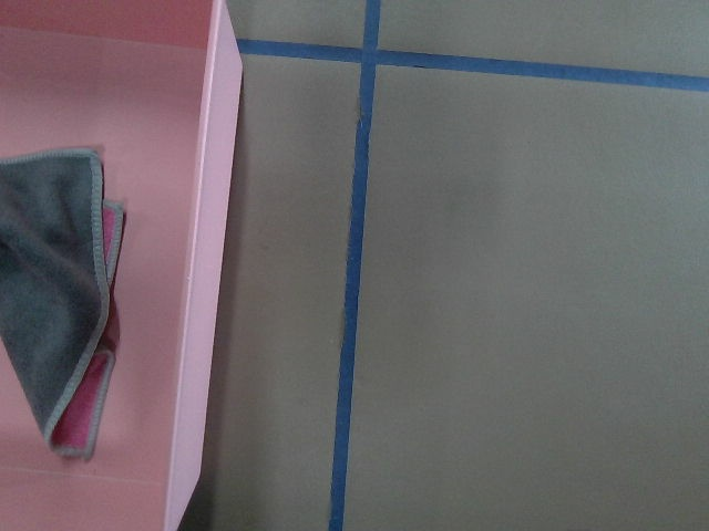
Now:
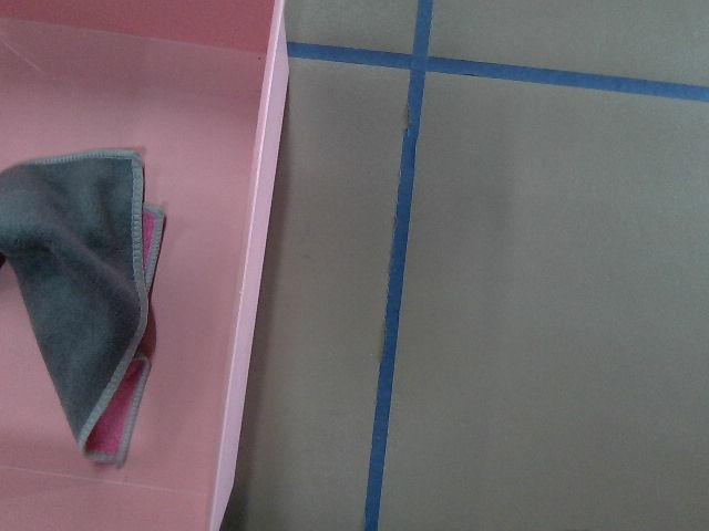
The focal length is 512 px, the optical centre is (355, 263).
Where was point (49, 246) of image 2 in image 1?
[7, 242]
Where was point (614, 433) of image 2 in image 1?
[571, 411]
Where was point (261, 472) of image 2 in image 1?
[227, 461]
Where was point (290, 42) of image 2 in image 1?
[243, 39]
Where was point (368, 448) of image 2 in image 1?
[331, 434]
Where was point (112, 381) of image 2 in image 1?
[75, 374]
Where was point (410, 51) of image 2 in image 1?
[360, 45]
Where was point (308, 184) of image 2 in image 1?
[265, 176]
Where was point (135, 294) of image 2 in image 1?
[96, 288]
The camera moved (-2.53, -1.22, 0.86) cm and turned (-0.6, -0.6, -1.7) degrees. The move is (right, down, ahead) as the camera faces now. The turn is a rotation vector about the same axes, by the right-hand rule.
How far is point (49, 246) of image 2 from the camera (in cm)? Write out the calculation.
Same point in image 1: (7, 242)
Lens distortion: small
With the camera's turn undone = (7, 242) rotated by (0.6, 0.6, 1.7) degrees = (15, 227)
Parallax in x = 15 - 49 = -34 px
Pixels from centre = 15 - 355 = -340 px
Depth = (focal length * move right - pixels from centre * move ahead) / parallax = (512 * (-2.53) - (-340) * 0.86) / (-34) = (-1295.36 - (-292.4)) / (-34) = -1002.96 / (-34) = 29.5 cm
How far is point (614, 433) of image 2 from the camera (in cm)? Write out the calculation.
Same point in image 1: (571, 411)
Lens distortion: small
With the camera's turn undone = (571, 411) rotated by (0.6, 0.6, 1.7) degrees = (572, 412)
Parallax in x = 572 - 614 = -42 px
Pixels from centre = 572 - 355 = 217 px
Depth = (focal length * move right - pixels from centre * move ahead) / parallax = (512 * (-2.53) - 217 * 0.86) / (-42) = (-1295.36 - 186.62) / (-42) = -1481.98 / (-42) = 35.3 cm
